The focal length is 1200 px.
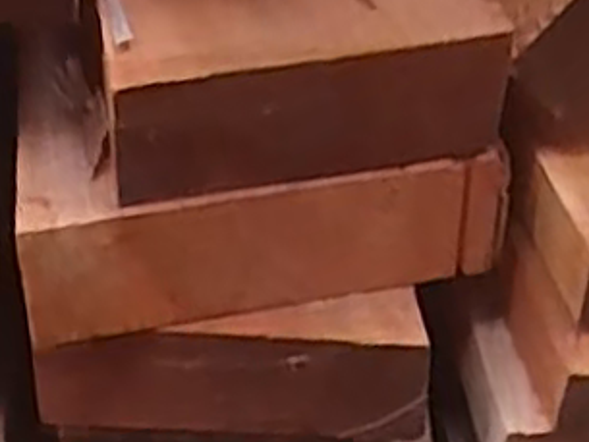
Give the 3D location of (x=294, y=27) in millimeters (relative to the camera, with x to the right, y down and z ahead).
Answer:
(0, -56, 350)

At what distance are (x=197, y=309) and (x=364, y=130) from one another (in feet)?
0.247

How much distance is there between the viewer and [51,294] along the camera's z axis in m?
0.351

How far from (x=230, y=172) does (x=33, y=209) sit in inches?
2.30

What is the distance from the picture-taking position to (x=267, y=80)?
0.340 m

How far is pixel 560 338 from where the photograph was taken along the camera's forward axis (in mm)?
375

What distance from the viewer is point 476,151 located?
377 millimetres

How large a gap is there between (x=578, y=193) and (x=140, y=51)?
0.142 m

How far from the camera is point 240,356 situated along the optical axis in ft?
1.231

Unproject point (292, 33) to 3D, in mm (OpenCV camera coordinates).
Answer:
(-1, -54, 348)

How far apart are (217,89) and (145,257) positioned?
57 millimetres

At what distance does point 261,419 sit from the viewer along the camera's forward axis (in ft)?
1.272

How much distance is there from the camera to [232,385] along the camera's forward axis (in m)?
0.380

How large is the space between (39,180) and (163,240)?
0.042 metres

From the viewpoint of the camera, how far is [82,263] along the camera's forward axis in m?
0.350

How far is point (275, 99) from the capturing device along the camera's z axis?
13.55 inches

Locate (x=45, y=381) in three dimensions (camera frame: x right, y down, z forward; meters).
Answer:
(-0.079, 0.051, 0.380)

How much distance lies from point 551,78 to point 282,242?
96 millimetres
